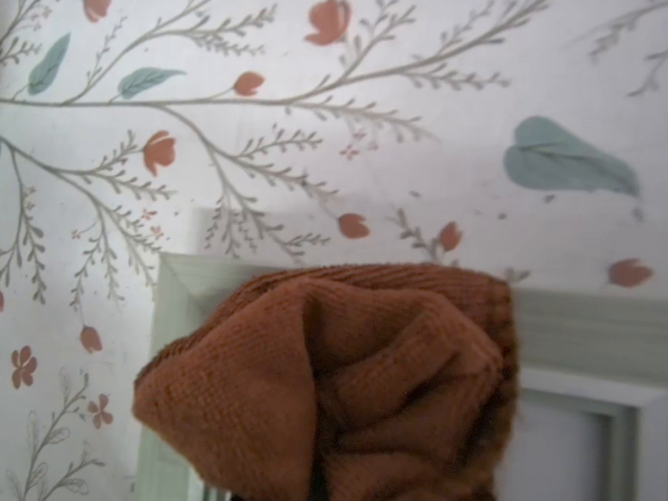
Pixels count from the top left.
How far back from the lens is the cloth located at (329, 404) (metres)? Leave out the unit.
0.092
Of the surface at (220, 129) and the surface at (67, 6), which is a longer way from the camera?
surface at (67, 6)
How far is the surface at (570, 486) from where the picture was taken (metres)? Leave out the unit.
0.100
